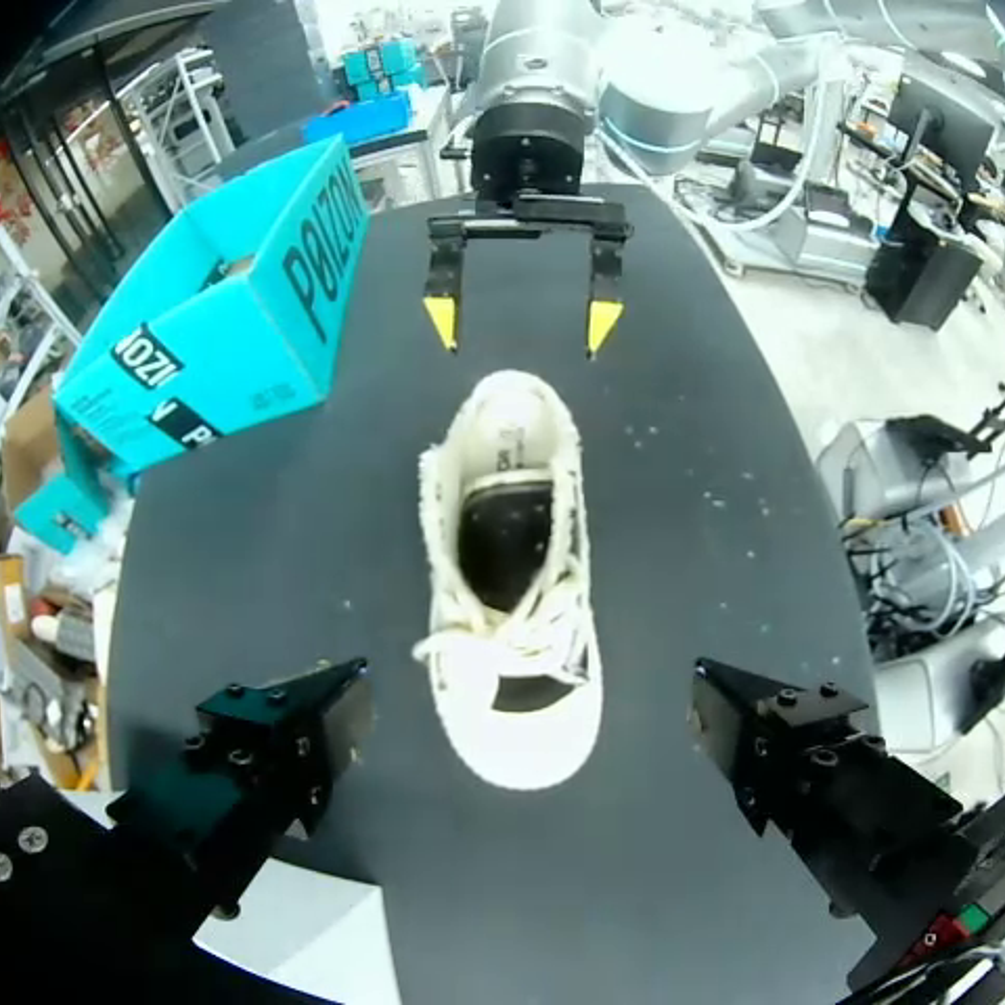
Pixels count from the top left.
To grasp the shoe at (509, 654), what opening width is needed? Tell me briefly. 2.9 inches, roughly.
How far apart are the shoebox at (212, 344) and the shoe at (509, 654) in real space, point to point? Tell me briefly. Around 12.6 inches.
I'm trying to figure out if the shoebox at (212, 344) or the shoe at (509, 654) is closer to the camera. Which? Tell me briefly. The nearer one is the shoe.
